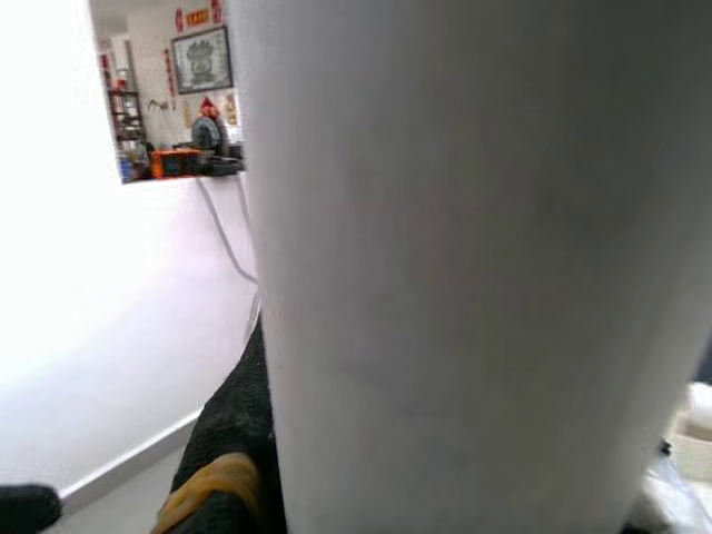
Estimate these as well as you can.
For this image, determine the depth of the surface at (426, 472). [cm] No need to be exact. 6 centimeters
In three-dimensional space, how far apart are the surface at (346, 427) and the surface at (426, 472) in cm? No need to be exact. 1 centimeter
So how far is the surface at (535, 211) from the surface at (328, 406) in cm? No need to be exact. 3 centimeters
